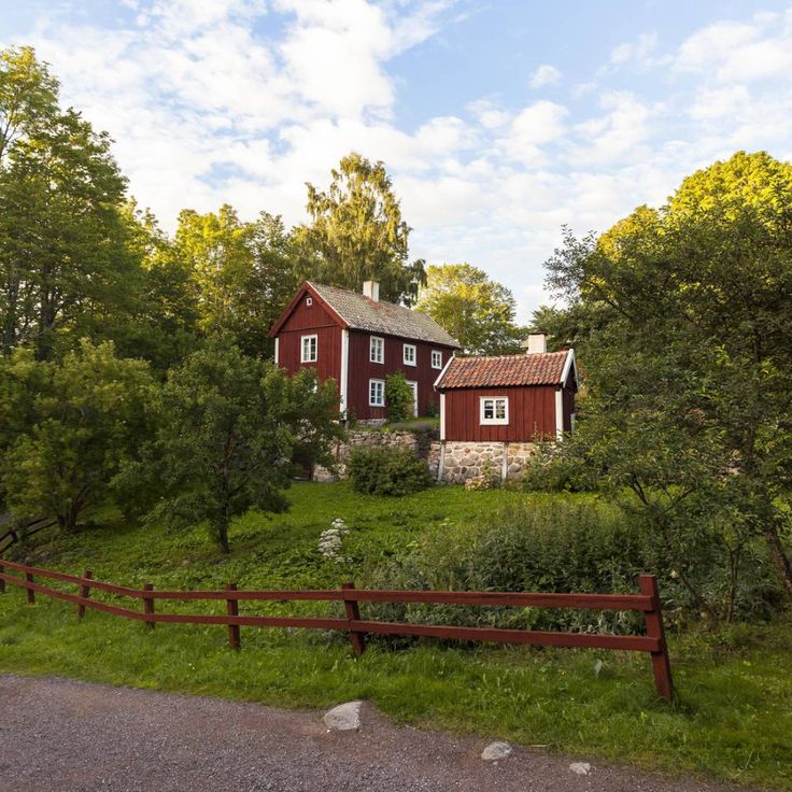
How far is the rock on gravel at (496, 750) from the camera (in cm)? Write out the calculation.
Endpoints: (480, 757), (511, 746)
Actual size ~ 28.2 cm
Size in pixels = sqrt((511 - 480)**2 + (757 - 746)**2) = 33 px
Focal length ~ 570 px
Depth = focal length * actual size / size in pixels = 570 * 28.2 / 33 = 487.1 cm
